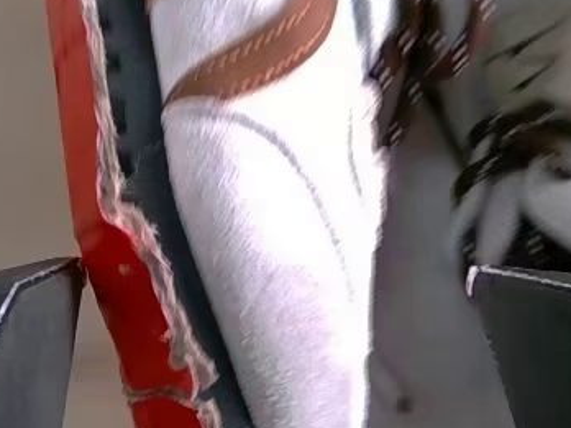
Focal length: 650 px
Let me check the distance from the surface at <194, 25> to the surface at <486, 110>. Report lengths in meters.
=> 0.08 meters
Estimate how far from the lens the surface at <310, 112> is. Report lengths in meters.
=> 0.11 meters
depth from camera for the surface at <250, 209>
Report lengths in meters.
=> 0.09 meters
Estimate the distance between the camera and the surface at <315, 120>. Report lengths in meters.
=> 0.11 meters
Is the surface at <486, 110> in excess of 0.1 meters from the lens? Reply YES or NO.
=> YES
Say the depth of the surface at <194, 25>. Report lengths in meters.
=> 0.10 meters
